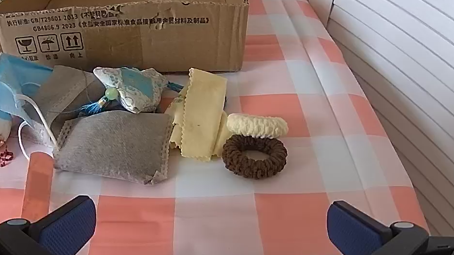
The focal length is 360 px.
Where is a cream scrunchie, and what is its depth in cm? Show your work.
Pixel: (257, 123)
Edges: (225, 123), (288, 129)
Span in the image = sqrt((288 - 225)^2 + (129 - 123)^2) = 63 px
Physical span ≈ 4.9 cm
Depth = focal length * physical span / span in the image = 360 * 4.9 / 63 = 28.0 cm
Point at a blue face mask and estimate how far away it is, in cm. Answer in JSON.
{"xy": [14, 81], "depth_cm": 24.8}
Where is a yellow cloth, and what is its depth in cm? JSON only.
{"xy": [199, 121], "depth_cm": 29.3}
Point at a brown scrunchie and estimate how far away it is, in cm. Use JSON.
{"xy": [255, 156], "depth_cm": 27.7}
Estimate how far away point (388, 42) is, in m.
0.426
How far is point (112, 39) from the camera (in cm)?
32.1
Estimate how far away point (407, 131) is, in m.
0.434
